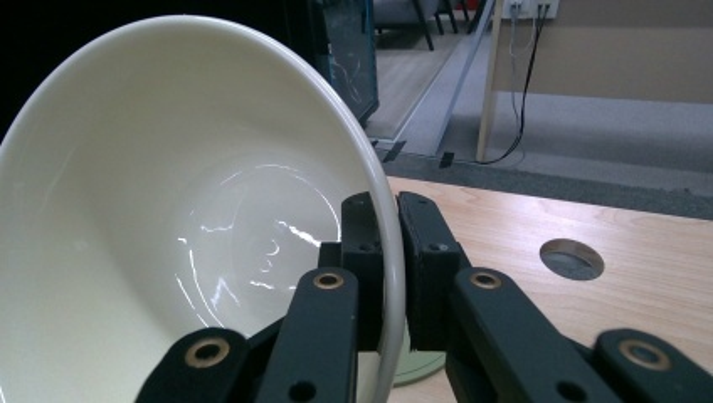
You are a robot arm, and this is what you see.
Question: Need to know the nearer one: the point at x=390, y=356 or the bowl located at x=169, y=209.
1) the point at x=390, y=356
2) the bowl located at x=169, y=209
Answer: 1

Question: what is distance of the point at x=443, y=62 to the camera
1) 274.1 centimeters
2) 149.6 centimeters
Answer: 1

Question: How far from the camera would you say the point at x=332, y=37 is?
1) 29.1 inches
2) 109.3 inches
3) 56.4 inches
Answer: 3

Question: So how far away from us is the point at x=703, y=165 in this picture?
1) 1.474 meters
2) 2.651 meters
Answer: 1

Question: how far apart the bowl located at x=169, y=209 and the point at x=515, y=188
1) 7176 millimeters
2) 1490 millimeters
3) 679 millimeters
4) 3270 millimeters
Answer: 2

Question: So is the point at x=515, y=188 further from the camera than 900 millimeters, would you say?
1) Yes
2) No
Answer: 1

